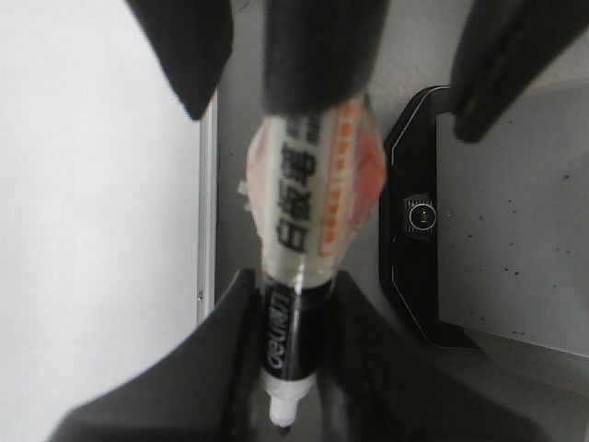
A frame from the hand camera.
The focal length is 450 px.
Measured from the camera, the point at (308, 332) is 10 centimetres away.
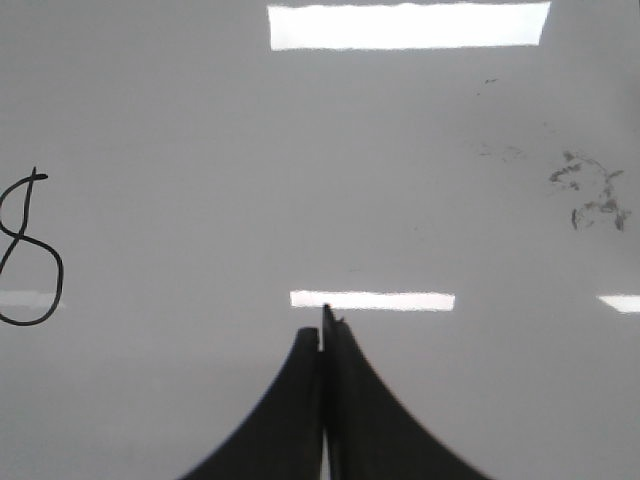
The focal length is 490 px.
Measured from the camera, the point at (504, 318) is 33 centimetres away.
